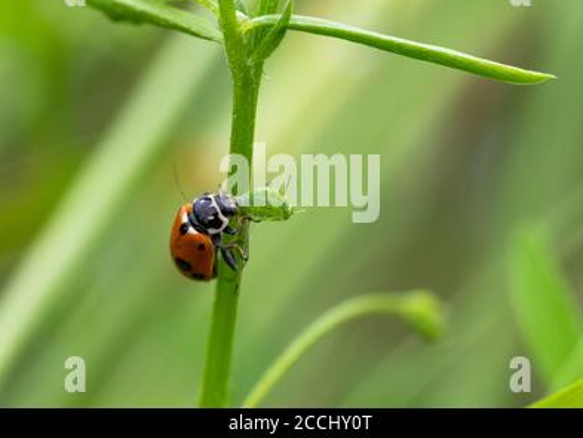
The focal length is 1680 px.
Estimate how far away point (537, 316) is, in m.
0.110
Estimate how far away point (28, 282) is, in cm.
14.0
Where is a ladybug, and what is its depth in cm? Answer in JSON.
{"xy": [203, 236], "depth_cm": 10.1}
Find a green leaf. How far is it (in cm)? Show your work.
Position in the image: (410, 48)
Edges: (255, 18), (555, 77)
Size in the image = sqrt((555 - 255)^2 + (77 - 18)^2) = 306 px
Real size: about 1.4 cm
Depth = focal length * real size / size in the image = 1680 * 1.4 / 306 = 7.7 cm
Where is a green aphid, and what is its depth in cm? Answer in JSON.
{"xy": [264, 205], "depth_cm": 8.2}
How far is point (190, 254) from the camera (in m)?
0.101
